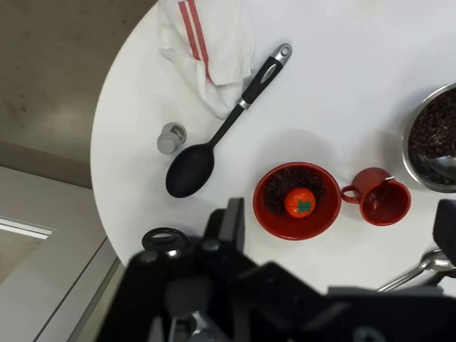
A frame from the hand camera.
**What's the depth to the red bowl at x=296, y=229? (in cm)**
67.8 centimetres

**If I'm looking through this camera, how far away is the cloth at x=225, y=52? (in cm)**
57.9 centimetres

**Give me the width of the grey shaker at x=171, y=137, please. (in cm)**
4.2 centimetres

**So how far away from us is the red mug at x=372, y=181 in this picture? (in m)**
0.650 metres

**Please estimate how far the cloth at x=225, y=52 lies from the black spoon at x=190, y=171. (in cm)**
22.1 centimetres

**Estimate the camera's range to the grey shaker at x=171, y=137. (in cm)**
59.6 centimetres

